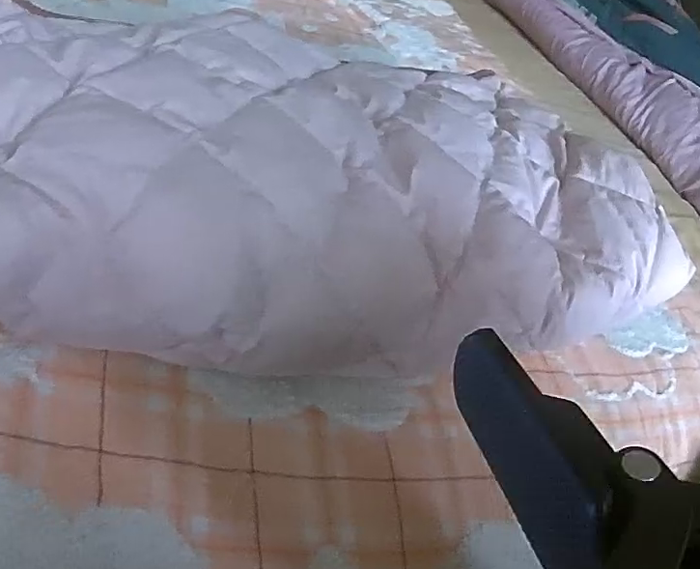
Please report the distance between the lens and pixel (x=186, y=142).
Seen from the camera, pixel (x=186, y=142) lies at a depth of 26.9 cm.
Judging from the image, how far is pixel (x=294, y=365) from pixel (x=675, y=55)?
In the real scene, pixel (x=294, y=365) and pixel (x=675, y=55) are separated by 98.0 cm, point to point.
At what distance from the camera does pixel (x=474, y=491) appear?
Seen from the camera, pixel (x=474, y=491) lies at a depth of 33.4 cm.
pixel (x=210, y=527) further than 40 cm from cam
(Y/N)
N.
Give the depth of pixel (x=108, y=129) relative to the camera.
Pixel (x=108, y=129) appears at a camera distance of 25.5 cm.
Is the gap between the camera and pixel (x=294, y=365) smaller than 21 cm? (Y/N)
N.
